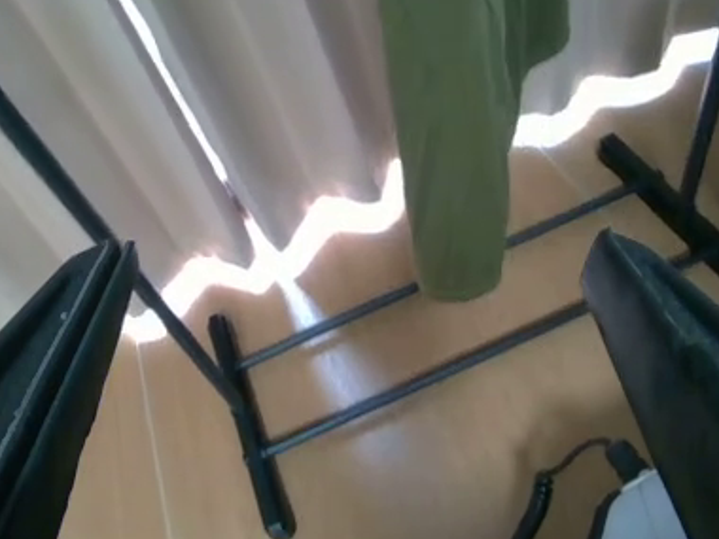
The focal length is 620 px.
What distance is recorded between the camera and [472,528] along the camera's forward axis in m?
0.79

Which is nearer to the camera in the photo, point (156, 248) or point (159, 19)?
point (159, 19)

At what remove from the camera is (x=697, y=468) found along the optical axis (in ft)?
0.39

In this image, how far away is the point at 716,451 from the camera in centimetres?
11.5

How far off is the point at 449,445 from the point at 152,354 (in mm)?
516

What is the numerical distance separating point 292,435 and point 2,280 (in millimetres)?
512

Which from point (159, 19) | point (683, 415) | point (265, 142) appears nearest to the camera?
point (683, 415)

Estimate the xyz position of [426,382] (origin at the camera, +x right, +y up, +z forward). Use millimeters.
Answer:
(97, -166, 904)

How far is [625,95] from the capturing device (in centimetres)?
111.2

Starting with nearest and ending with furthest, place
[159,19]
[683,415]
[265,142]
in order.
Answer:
1. [683,415]
2. [159,19]
3. [265,142]

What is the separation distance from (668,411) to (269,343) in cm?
89.4

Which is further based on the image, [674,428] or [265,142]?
[265,142]

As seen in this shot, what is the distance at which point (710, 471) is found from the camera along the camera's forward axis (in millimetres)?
116

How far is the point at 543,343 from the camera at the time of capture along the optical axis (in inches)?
36.00

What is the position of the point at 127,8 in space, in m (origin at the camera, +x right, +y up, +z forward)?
(-0.270, 0.305, 0.704)

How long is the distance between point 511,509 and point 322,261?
0.49m

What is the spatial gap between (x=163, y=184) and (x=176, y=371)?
31.4 centimetres

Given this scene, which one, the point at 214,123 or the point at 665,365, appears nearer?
the point at 665,365

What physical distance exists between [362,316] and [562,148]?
0.46 meters

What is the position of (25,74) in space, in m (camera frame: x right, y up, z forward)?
(-0.400, 0.234, 0.712)

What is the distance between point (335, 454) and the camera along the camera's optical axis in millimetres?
875

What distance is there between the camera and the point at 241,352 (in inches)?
39.14

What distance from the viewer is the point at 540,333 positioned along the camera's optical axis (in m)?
0.91
